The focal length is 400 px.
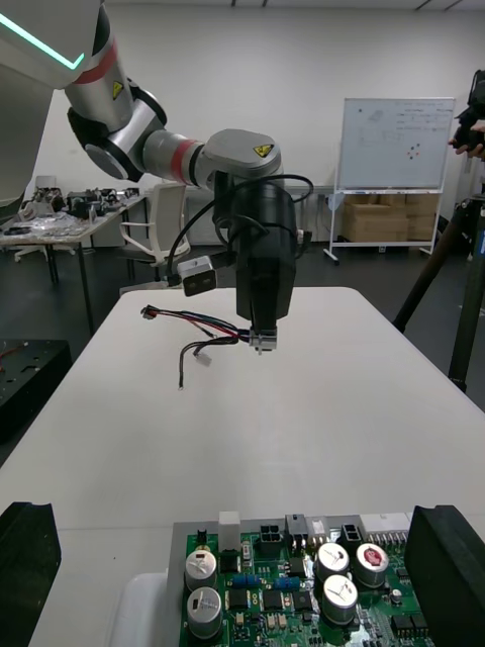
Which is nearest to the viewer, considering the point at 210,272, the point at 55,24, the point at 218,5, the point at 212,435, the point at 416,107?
the point at 55,24

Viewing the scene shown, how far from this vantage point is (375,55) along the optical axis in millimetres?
4309

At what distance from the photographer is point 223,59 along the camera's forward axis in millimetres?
4310

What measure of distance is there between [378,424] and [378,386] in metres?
0.12

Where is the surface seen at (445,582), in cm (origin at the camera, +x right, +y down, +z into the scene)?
(4.3, 5.4, 8.2)

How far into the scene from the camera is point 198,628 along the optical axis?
0.20 m

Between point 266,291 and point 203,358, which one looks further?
point 203,358

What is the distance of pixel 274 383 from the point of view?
2.353 feet

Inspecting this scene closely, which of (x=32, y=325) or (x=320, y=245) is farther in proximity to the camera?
(x=320, y=245)

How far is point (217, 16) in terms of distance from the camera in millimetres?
4185

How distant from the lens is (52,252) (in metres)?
3.70

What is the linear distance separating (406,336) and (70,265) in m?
3.31

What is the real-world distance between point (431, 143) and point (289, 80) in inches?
66.68

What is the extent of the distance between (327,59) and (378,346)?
181.38 inches

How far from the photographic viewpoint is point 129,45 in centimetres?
426.3

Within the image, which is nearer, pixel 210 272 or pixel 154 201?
pixel 210 272

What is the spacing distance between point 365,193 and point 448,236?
3.39 meters

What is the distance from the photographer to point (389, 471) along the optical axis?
0.51m

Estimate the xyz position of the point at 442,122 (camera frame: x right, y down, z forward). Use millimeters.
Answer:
(2040, -2009, 3908)

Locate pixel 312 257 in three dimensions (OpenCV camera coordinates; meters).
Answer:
(0.878, -0.781, 4.606)

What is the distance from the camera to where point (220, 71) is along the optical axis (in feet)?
14.26

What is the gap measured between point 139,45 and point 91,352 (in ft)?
15.30

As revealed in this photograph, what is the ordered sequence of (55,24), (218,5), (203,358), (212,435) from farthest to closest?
1. (218,5)
2. (203,358)
3. (212,435)
4. (55,24)
